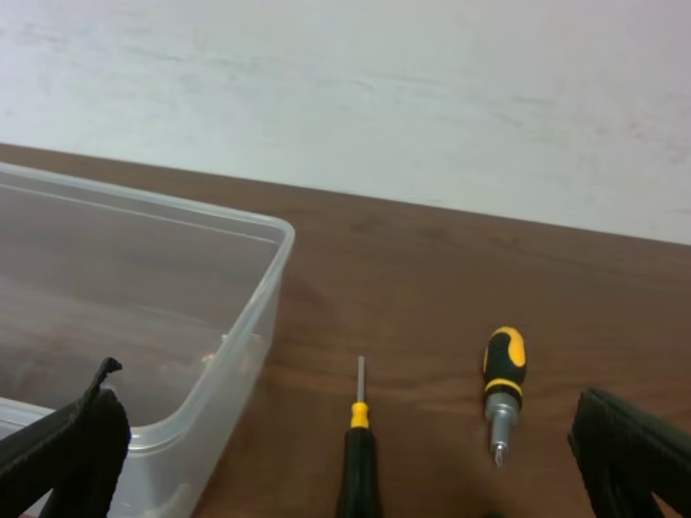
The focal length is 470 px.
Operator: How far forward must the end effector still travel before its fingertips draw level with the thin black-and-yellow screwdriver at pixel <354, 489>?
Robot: 11 cm
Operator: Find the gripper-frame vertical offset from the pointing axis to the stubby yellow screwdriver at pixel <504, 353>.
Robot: Down 14 cm
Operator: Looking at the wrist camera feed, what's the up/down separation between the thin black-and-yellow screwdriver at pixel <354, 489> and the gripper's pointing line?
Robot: Down 15 cm
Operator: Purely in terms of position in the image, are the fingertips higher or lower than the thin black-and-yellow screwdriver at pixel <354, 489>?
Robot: Higher
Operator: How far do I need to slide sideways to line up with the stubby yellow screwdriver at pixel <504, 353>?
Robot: Right 12 cm
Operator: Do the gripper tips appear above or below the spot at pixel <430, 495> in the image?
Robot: Above
